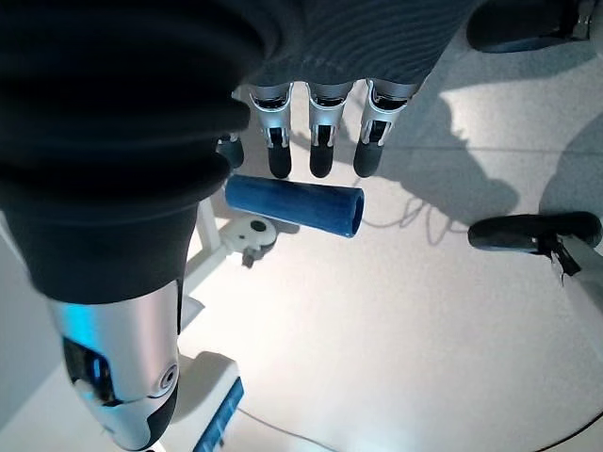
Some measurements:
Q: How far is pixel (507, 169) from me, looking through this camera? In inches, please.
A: 20.2 inches
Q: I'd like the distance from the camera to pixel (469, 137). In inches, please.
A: 20.0 inches
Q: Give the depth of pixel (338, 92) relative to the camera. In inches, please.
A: 5.7 inches
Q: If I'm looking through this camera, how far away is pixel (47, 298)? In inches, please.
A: 2.8 inches
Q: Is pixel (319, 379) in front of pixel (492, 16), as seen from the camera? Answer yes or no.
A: No
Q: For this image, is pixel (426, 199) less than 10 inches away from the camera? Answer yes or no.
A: No
